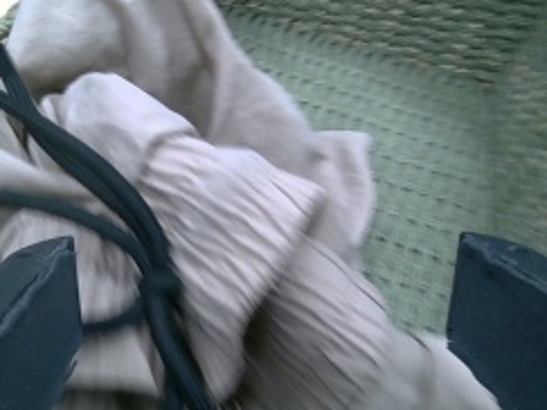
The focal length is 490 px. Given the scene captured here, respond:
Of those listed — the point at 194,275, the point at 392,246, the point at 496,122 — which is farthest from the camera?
the point at 496,122

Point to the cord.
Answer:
(120, 219)

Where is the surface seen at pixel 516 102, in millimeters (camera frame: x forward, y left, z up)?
(376, -175, 74)

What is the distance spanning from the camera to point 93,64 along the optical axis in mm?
204

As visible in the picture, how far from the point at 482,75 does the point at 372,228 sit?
0.657 feet

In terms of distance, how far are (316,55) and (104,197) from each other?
0.304 metres

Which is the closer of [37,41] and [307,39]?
[37,41]

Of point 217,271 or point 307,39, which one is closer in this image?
point 217,271

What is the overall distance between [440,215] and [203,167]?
21.9 cm

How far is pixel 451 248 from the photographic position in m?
0.321

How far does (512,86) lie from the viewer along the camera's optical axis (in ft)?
1.286

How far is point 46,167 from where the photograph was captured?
0.165m

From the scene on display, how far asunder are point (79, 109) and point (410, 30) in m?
0.323

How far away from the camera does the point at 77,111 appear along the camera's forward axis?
6.85 inches

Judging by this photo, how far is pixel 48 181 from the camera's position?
161mm

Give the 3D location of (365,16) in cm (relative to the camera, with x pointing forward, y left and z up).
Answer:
(42.0, -7.5, 15.5)

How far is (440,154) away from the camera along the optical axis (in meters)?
0.374

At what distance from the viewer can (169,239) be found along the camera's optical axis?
156 millimetres
